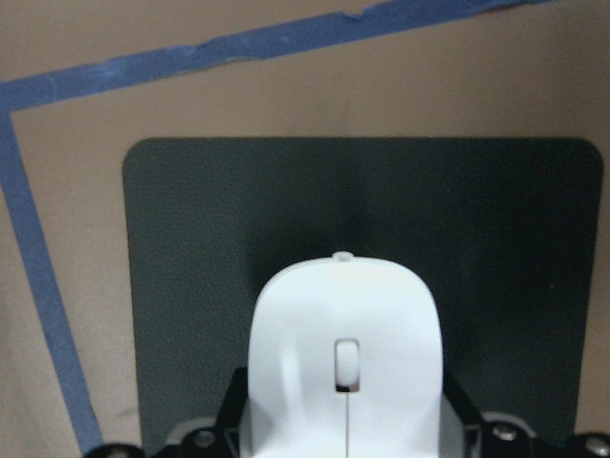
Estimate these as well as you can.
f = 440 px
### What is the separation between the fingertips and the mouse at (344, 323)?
approximately 4.9 cm

